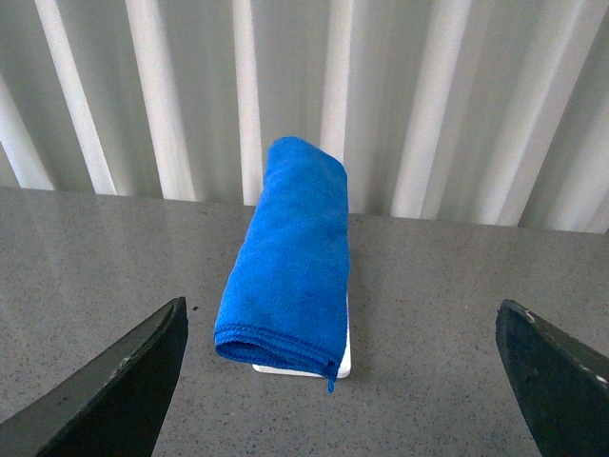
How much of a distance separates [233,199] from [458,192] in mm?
444

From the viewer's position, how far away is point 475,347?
0.450 m

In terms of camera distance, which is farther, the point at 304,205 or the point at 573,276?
the point at 573,276

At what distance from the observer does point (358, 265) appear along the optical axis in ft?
1.911

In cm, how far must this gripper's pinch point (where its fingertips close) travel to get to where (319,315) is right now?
19.0

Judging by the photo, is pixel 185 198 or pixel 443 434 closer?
pixel 443 434

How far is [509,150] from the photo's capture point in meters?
0.645

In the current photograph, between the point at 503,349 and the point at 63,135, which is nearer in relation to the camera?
the point at 503,349

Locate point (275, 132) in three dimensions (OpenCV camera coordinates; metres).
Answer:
(-0.049, -0.174, 0.653)

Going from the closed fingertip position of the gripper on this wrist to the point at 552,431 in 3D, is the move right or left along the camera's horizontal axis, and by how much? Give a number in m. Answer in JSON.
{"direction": "right", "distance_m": 0.044}

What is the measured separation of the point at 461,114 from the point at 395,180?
157 mm

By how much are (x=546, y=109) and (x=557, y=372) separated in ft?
2.117

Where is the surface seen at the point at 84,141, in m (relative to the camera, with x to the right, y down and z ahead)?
(-0.390, -0.164, 0.668)

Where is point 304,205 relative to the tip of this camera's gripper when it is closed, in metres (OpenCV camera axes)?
(-0.009, -0.051, 0.289)

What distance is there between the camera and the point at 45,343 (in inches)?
17.01

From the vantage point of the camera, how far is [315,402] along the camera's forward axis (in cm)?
38.0

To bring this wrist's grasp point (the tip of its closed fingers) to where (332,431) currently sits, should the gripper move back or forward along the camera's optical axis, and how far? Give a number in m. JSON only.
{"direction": "forward", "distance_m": 0.253}

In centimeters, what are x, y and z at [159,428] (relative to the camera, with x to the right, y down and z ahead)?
(-3.3, 4.5, 8.7)

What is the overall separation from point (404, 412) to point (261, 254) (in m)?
0.216

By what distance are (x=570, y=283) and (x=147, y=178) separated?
2.484 ft

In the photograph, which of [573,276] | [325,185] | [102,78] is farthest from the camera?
[102,78]

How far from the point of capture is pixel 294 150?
18.76 inches

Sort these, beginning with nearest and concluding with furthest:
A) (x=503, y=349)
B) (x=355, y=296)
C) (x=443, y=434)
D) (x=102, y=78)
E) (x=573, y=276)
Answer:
(x=503, y=349) → (x=443, y=434) → (x=355, y=296) → (x=573, y=276) → (x=102, y=78)

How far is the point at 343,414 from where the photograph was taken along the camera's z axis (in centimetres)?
36.9

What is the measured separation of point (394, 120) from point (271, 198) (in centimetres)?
35.6

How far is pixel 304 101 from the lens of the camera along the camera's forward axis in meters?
0.652

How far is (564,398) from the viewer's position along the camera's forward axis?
0.077 meters
